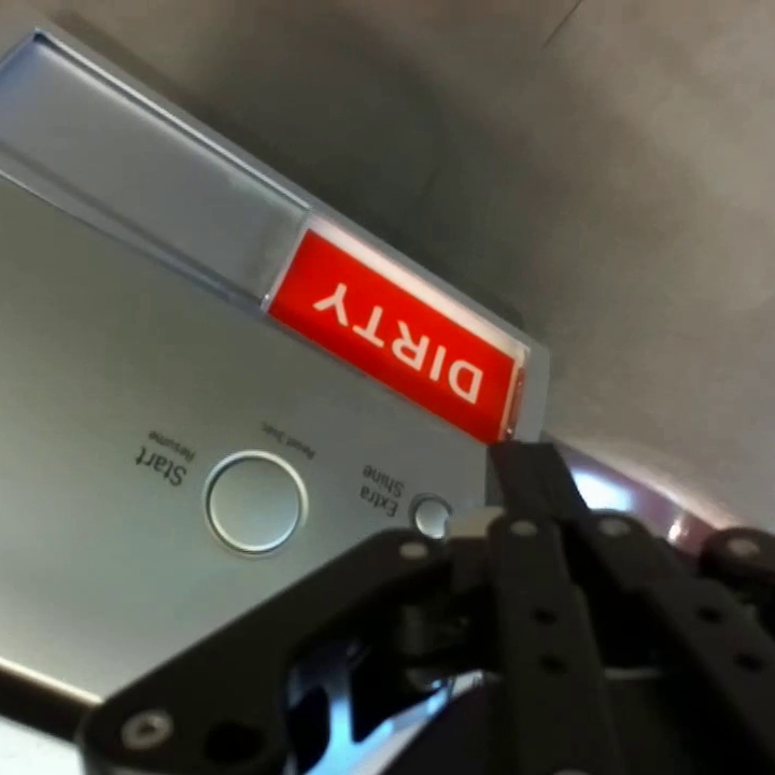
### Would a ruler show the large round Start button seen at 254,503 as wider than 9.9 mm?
yes

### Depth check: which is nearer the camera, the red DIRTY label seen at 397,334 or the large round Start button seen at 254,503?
The nearer one is the large round Start button.

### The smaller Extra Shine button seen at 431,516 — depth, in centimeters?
19.4 cm.

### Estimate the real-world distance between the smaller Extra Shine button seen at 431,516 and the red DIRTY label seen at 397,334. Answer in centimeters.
Close to 5.6 cm.

